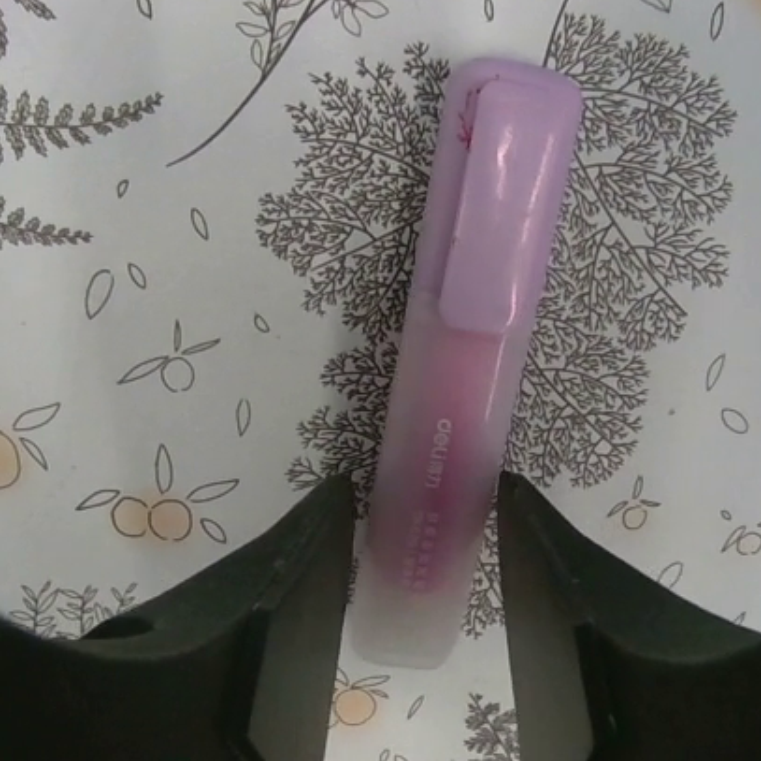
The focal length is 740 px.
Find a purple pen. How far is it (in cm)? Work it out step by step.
Pixel: (459, 369)
Endpoints: (408, 667), (521, 62)
Size in pixels = √((521 − 408)² + (667 − 62)²) = 615 px
Real size ≈ 11.8 cm
Depth = focal length × real size / size in pixels = 740 × 11.8 / 615 = 14.2 cm
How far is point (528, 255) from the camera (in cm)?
12.4
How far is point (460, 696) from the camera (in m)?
0.17
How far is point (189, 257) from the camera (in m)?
0.14
